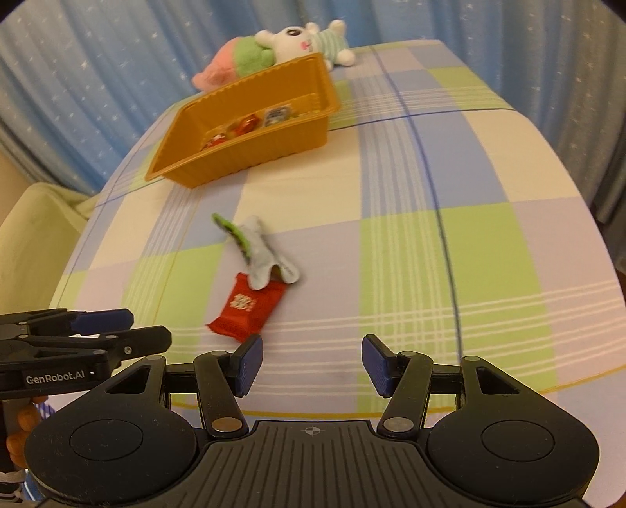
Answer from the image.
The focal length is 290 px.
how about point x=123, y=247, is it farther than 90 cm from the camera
no
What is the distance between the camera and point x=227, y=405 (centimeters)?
6.5
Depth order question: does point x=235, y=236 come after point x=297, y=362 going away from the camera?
yes
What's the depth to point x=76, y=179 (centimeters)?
102.3
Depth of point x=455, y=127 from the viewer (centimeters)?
30.5
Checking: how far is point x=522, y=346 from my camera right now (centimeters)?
16.6
